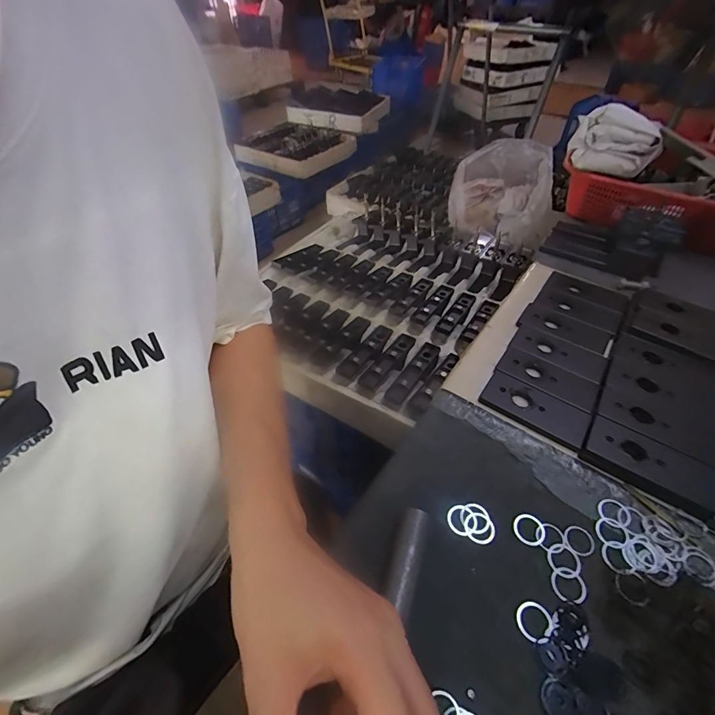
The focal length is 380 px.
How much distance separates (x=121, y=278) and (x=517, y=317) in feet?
1.516

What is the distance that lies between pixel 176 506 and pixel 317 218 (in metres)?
2.241

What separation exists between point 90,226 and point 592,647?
0.419 metres

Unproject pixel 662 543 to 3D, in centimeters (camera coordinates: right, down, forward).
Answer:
(25.6, 15.6, 32.0)

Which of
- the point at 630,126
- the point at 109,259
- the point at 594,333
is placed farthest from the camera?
the point at 630,126

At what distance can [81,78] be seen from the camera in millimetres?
183

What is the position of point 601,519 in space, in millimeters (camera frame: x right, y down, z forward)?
(214, 142, 334)

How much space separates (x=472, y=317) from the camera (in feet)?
2.467

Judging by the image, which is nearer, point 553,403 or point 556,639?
point 556,639

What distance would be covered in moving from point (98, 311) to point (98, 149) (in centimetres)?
8.3

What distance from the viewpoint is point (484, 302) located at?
76.7 centimetres

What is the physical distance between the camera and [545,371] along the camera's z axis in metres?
0.437

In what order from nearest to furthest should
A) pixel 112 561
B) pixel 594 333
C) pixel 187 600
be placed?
pixel 112 561 → pixel 187 600 → pixel 594 333

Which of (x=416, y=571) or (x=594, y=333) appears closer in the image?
(x=416, y=571)

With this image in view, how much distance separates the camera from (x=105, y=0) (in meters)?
0.190

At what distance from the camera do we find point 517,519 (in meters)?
0.334

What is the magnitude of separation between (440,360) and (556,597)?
417 mm

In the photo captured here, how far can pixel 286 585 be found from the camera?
0.683 feet

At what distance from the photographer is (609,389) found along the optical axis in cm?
41.3

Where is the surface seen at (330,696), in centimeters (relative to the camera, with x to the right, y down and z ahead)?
(-1.6, 20.0, 22.5)

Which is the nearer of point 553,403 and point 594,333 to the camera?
point 553,403

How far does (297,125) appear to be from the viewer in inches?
95.77

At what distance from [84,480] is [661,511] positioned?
1.494ft
